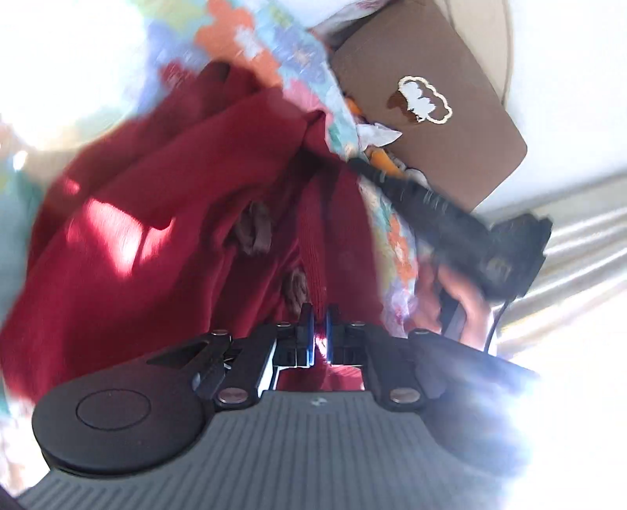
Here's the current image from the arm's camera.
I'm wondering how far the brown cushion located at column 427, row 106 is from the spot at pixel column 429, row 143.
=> Approx. 10.4 cm
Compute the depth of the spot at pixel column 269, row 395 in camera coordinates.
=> Approx. 6.1 cm
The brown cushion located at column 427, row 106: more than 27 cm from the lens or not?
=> Yes
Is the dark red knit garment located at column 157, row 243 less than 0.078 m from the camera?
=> No
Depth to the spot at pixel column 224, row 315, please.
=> Approx. 19.7 cm
